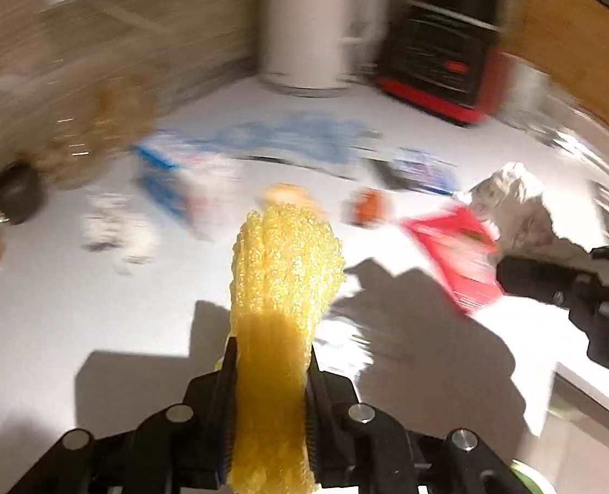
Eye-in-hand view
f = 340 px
Compared with point 164,370, is point 334,174 closer to the camera?
No
the camera and point 3,131 more than 50 centimeters apart?
No
Given 40 centimeters, is point 331,94 nearer the camera than that?
No
which one is more distant point 346,405 or point 58,196
Point 58,196
Depth reading at point 10,306?
Roughly 22.1 centimeters
Please determine how far apart point 58,196 and point 10,306 are.
Roughly 15.9 centimeters
